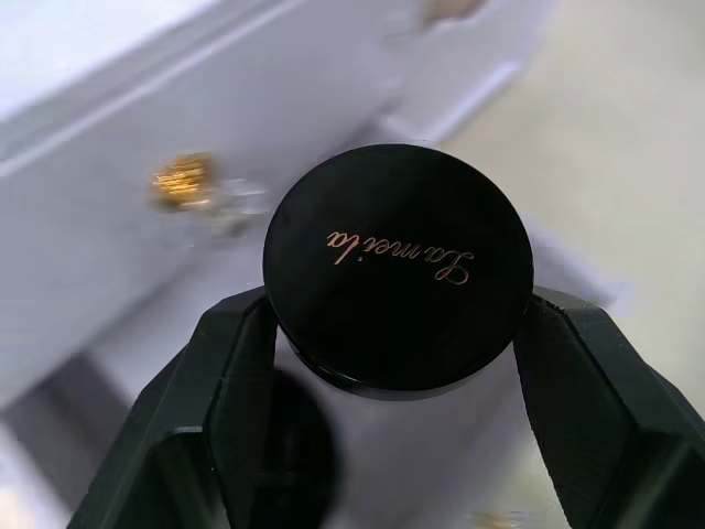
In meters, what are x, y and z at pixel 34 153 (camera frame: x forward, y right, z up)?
(0.067, -0.050, 0.017)

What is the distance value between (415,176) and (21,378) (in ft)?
0.351

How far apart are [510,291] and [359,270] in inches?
1.09

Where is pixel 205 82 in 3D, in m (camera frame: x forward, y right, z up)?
(0.081, -0.027, 0.034)

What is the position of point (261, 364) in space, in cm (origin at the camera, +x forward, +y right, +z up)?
(8.1, -1.7, -1.9)

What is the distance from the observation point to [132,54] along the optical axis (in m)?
0.074

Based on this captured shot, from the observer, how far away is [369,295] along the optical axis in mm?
78

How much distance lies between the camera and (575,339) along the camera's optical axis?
0.067 meters

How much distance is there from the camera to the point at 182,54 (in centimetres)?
7.5

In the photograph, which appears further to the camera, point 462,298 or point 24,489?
point 24,489

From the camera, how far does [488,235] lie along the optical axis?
0.082 meters

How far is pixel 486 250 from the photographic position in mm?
81

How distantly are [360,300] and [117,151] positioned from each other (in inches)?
2.02

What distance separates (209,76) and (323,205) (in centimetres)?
3.2

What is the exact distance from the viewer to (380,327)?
0.076 meters

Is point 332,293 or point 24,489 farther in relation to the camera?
point 24,489

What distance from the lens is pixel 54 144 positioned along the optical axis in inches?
2.71

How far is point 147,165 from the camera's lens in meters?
0.085

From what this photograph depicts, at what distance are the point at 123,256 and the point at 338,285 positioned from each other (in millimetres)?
54
